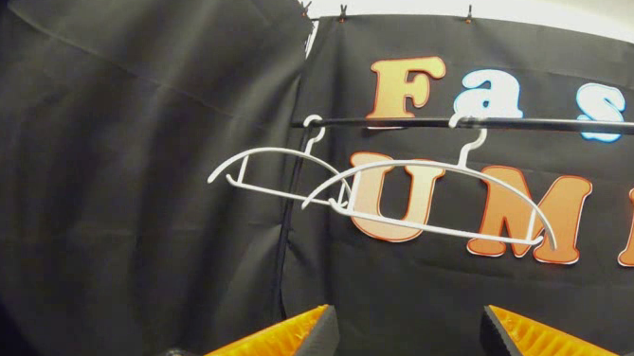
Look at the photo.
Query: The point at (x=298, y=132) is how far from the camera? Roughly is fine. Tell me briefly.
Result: Looks like 46 inches.
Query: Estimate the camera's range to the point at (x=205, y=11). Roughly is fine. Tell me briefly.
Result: I'd estimate 26 inches.
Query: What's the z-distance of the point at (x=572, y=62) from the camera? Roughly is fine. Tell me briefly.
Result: 27 inches, roughly.
